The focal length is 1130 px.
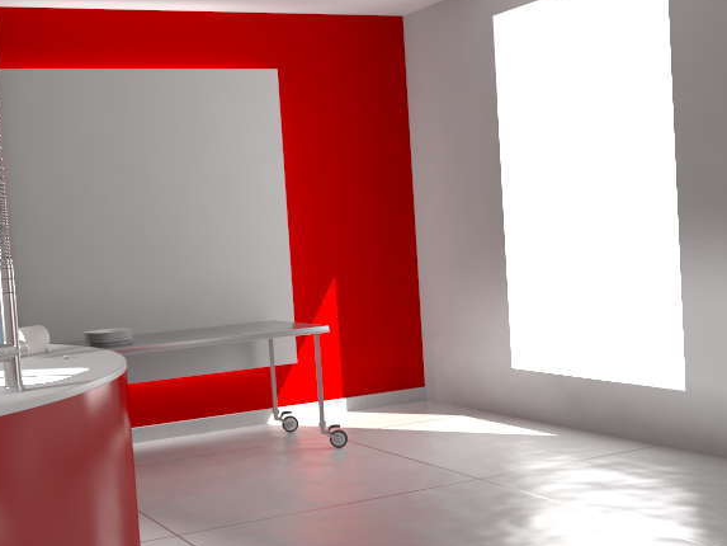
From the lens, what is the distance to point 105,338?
19.0ft

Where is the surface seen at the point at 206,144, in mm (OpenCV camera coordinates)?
(-932, -762, 6634)

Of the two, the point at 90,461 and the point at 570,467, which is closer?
the point at 90,461

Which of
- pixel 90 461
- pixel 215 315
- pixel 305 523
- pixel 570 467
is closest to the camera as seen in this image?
pixel 90 461

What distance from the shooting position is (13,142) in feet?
20.0

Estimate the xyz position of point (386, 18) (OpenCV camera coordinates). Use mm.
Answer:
(147, -1693, 7578)

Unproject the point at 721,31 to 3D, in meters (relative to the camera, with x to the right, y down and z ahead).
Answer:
(1.63, -1.10, 5.29)

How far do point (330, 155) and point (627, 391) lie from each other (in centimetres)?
253

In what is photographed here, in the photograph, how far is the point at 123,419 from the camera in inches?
117

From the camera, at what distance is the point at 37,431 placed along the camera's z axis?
2466 mm

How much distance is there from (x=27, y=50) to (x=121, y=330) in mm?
1778

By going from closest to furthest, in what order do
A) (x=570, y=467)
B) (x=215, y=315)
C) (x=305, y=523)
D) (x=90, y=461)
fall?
(x=90, y=461) → (x=305, y=523) → (x=570, y=467) → (x=215, y=315)

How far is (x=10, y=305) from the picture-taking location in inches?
102

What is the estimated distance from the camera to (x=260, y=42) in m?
7.13

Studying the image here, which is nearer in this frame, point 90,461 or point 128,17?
point 90,461

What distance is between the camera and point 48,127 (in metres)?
6.18

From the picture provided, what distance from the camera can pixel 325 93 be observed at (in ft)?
24.1

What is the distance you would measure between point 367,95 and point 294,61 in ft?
1.85

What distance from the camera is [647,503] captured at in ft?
15.4

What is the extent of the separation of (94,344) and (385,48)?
2.99 m

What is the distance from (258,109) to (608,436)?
2.78 meters

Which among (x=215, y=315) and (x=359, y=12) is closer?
(x=215, y=315)

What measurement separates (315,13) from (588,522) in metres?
4.07
